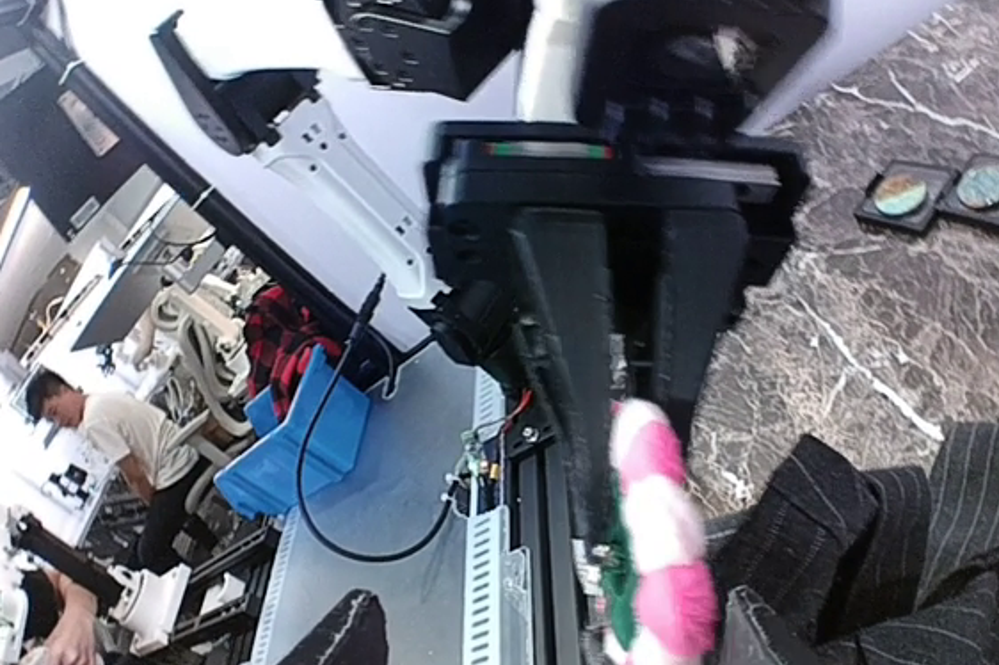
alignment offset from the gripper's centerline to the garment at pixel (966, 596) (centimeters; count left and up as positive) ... (-14.5, -7.4)
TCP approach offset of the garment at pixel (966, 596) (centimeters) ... 4.4
